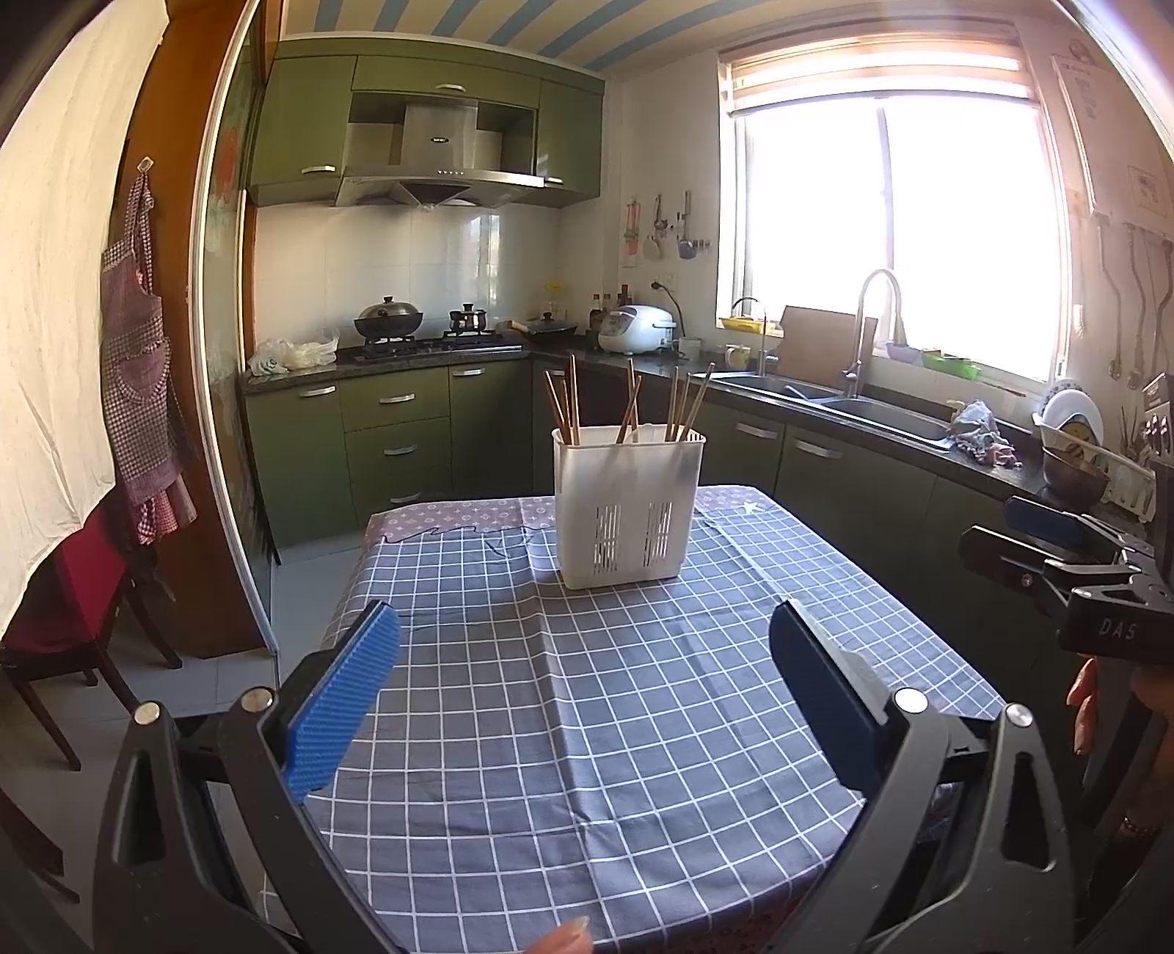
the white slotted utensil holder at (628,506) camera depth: 43 centimetres.
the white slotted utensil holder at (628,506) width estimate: 14 centimetres.
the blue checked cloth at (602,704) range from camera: 32 centimetres.
